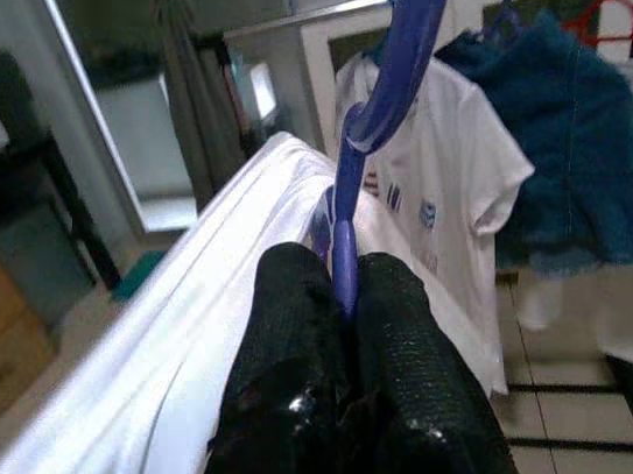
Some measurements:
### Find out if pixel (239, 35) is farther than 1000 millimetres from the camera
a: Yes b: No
b

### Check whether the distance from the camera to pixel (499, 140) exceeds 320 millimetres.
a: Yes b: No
a

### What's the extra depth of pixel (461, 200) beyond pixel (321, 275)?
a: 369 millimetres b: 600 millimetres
b

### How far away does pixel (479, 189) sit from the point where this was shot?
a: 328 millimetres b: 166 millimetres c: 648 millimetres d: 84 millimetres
c

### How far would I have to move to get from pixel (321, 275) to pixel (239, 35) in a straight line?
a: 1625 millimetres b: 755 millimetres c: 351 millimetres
b

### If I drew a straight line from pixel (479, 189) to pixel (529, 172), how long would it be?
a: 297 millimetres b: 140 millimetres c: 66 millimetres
c

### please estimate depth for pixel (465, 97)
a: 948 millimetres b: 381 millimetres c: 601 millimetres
c

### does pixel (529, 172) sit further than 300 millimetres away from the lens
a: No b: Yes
b

